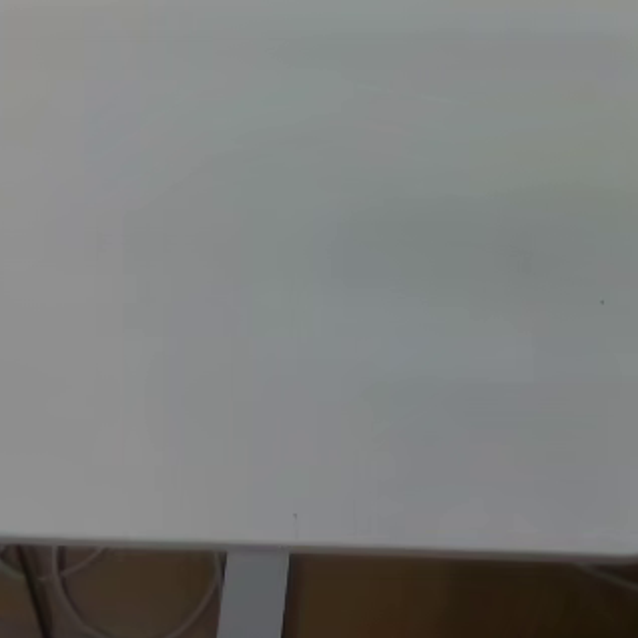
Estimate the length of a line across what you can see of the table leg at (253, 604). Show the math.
Physical size ≈ 6.7 cm
Edges: (220, 601), (284, 608)
Size in pixels = √((284 − 220)² + (608 − 601)²) = 64 px
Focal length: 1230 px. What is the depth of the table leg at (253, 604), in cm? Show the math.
Distance from the camera = focal length × physical size / size in pixels = 1230 × 6.7 / 64 = 128.8 cm
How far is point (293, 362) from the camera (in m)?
0.484
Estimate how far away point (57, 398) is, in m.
0.479
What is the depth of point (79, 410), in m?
0.476
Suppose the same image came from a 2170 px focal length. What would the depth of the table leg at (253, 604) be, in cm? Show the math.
Distance from the camera = focal length × physical size / size in pixels = 2170 × 6.7 / 64 = 227.2 cm
